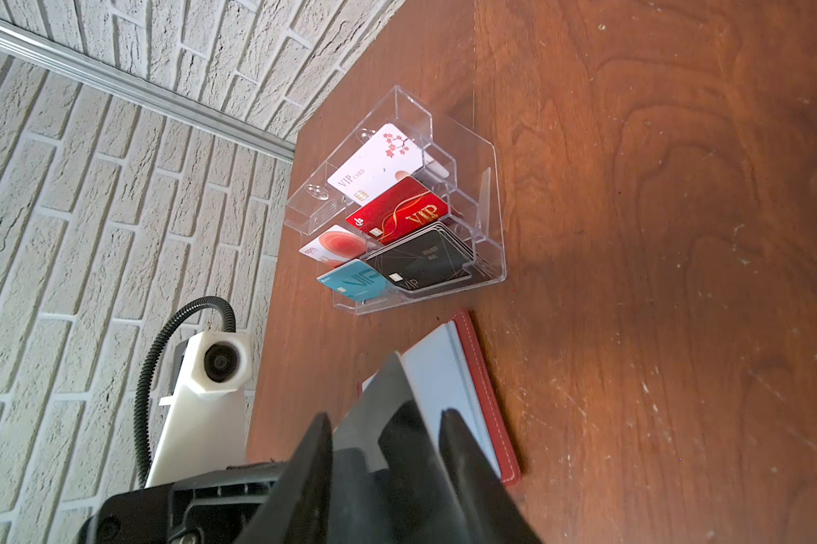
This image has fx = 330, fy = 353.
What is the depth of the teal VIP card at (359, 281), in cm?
33.0
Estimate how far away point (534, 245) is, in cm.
21.9
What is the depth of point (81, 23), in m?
0.55
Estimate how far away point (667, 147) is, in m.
0.17
